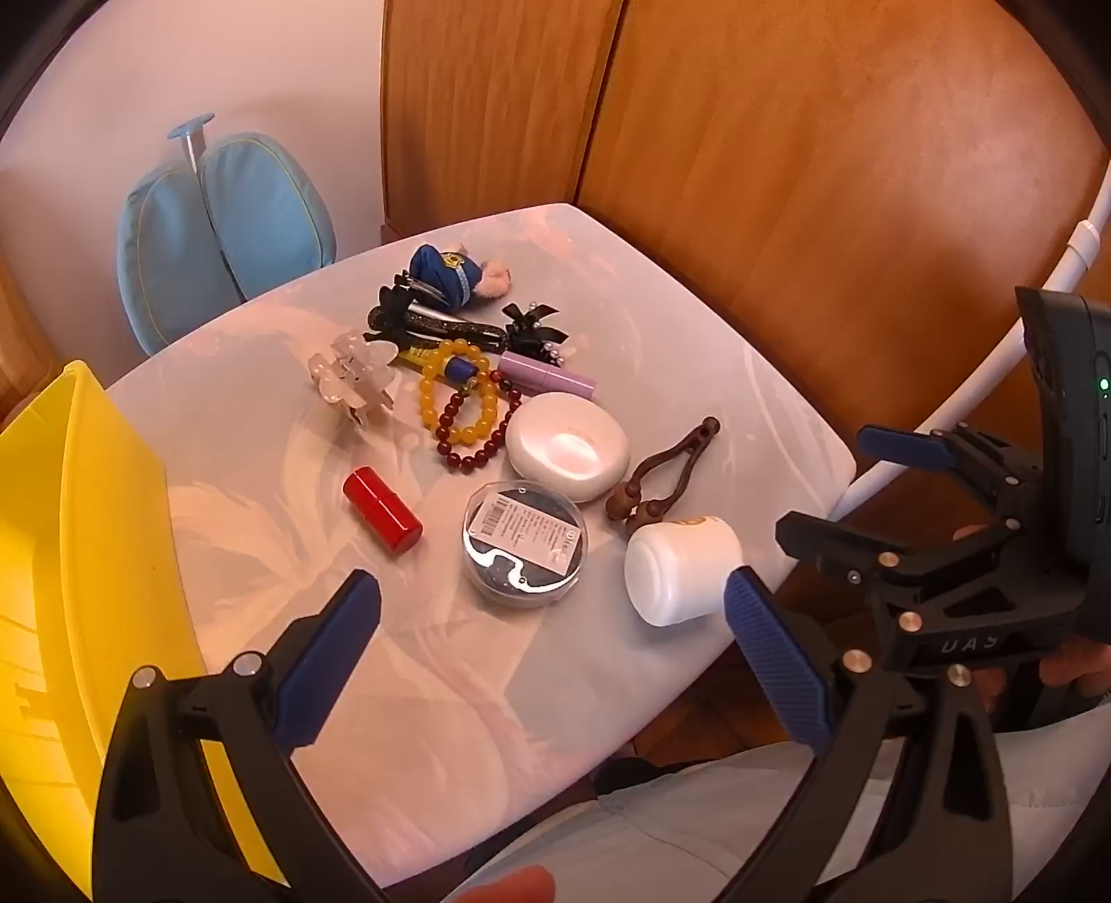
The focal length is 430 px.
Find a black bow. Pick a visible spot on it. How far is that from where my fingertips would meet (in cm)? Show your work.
Where the fingertips would meet: pixel (550, 566), depth ≈ 13.1 cm
Black bow: pixel (526, 333), depth ≈ 32.6 cm
Ahead = object depth − fingertip depth = 32.6 − 13.1 = 19.5 cm
Right of the fingertips ≈ -1.9 cm
Down from the fingertips ≈ -13.1 cm
Total distance = √(ahead² + right² + down²) = √(19.5² + (-1.9)² + (-13.1)²) = 23.6 cm
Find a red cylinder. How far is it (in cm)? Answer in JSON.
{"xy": [380, 506], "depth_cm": 23.6}
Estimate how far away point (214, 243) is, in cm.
51.3
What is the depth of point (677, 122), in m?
0.356
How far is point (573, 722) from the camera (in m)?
0.209
